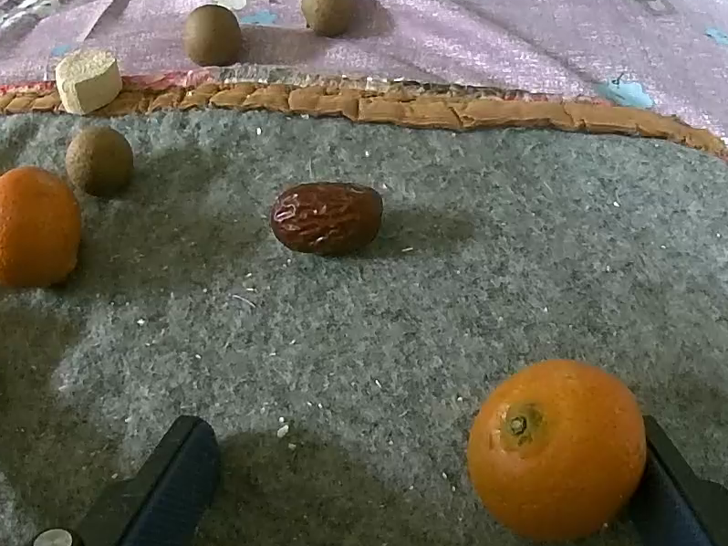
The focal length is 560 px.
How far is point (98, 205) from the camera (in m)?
0.158
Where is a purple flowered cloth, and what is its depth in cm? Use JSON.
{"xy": [585, 40], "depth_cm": 22.3}
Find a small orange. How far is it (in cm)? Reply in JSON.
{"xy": [555, 448], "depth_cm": 8.7}
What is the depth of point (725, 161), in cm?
15.4
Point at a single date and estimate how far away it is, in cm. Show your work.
Position in the image: (327, 218)
Edge pixels: (269, 219), (381, 219)
Apparent size = 381 − 269 = 112 px
Real size ≈ 2.9 cm
Depth = focal length × real size / apparent size = 560 × 2.9 / 112 = 14.5 cm
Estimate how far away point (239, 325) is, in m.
0.134
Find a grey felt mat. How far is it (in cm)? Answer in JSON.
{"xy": [402, 287], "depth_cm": 14.1}
